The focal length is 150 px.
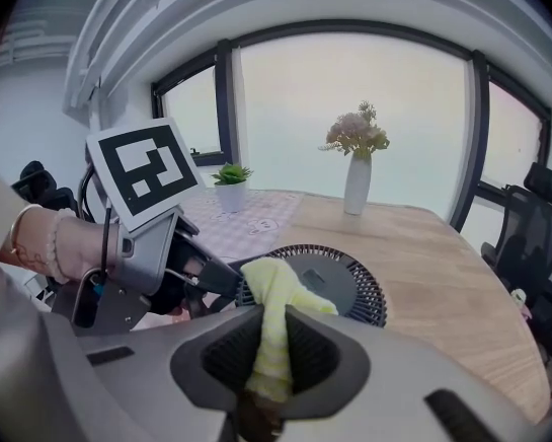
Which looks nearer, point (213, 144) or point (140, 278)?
point (140, 278)

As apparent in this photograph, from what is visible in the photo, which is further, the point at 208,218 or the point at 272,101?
the point at 272,101

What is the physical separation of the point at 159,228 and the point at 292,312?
0.329 feet

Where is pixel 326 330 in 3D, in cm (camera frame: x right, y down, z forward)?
(2.5, 5.3, 6.2)

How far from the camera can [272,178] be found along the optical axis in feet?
3.843

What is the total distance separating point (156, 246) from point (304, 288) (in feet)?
0.356

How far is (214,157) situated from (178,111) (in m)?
0.690

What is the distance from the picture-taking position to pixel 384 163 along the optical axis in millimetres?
825

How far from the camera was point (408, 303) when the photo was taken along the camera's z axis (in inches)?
6.93

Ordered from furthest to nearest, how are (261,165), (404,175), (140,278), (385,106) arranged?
1. (261,165)
2. (404,175)
3. (385,106)
4. (140,278)

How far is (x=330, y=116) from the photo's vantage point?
0.830m

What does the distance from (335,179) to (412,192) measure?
0.534 metres

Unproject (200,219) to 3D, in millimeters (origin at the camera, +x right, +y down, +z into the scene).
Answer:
(-249, -7, 471)

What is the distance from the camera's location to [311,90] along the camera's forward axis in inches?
31.44

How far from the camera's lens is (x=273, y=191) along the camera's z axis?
0.728m

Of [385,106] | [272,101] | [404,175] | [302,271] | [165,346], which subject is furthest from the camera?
[272,101]

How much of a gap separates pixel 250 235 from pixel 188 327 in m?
0.315

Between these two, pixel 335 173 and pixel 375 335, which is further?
pixel 335 173

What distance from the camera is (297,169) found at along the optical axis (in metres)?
1.069

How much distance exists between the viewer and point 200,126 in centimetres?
115.3

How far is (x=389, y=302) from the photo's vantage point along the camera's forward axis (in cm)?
18.5

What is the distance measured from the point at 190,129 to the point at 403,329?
68.58 inches

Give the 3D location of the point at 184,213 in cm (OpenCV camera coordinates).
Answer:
(-34.4, -3.2, 52.8)
